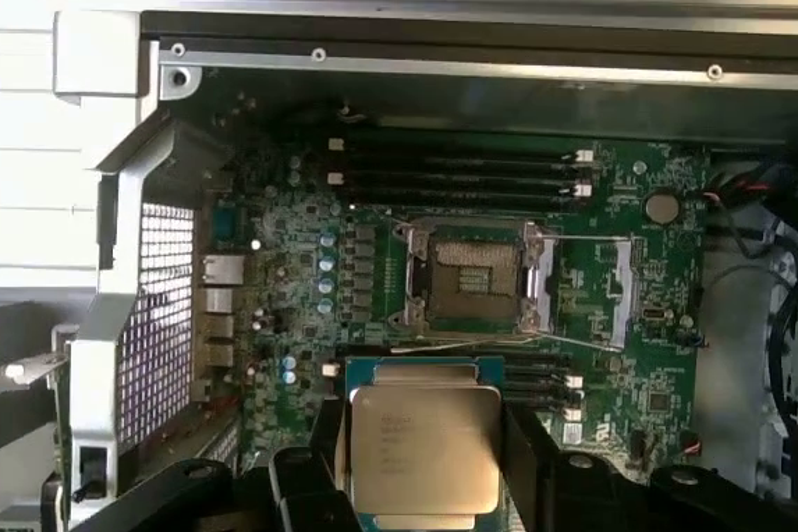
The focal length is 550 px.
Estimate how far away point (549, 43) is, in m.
0.192
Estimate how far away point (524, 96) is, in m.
0.233
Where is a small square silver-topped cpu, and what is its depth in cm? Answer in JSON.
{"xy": [425, 437], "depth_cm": 13.6}
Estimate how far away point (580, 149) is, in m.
0.342
